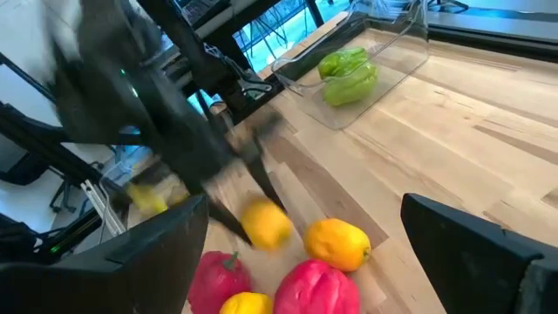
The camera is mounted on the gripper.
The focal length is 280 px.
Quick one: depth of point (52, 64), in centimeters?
20.8 centimeters
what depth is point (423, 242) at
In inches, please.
3.7 inches
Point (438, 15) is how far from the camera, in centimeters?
55.6 centimeters
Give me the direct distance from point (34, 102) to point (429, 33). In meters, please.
3.400 meters
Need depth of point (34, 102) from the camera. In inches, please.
104.6 inches
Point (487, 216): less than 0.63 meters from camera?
Yes
